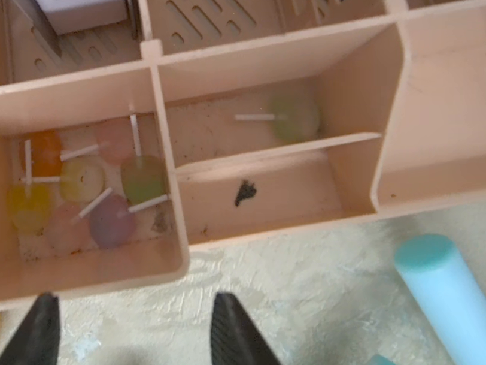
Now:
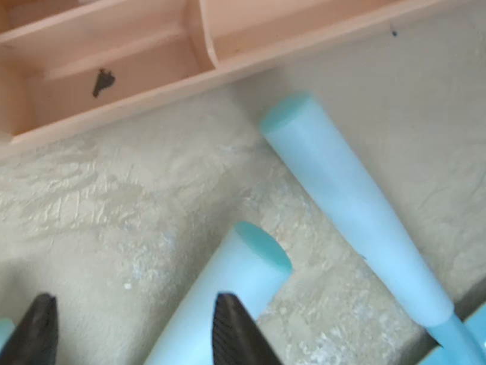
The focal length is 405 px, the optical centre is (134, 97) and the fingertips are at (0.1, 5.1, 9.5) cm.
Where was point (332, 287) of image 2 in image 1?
out of view
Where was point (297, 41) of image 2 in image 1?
[453, 198]
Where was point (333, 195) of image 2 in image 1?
[467, 342]
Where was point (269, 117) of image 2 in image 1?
[407, 255]
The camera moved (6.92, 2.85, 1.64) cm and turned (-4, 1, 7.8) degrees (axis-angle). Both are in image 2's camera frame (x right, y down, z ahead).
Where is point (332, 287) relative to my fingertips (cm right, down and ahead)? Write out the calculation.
In image 1: out of view, so can't triangulate
Estimated depth ≈ 18.4 cm
Right of the camera ≈ 9.1 cm
Down from the camera ≈ 8.1 cm
Offset = (right, down, depth) − fingertips = (9.1, 8.1, 18.4) − (0.1, 5.1, 9.5) = (9.0, 3.0, 8.9) cm
Between the fingers? no
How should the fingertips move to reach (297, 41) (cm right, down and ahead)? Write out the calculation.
In image 1: (453, 198)
Lens distortion: small
Corrected for the turn = (453, 198) rotated by (4, -1, -7.8) degrees = (447, 125)
Parallax in x = 447 − 297 = 150 px
Pixels from centre = 447 − 134 = 313 px
Depth = (focal length × move right − pixels from centre × move ahead) / parallax = (405 × 6.92 − 313 × 1.64) / 150 = (2802.6 − 513.32) / 150 = 2289.28 / 150 = 15.3 cm
Right of the camera = (x − centre x) × depth / focal length = (297 − 134) × 15.3 / 405 = 6.2 cm
Down from the camera = (y − centre y) × depth / focal length = (41 − 97) × 15.3 / 405 = -2.1 cm
Offset = (right, down, depth) − fingertips = (6.2, -2.1, 15.3) − (0.1, 5.1, 9.5) = (6.1, -7.2, 5.8) cm
Between the fingers? no
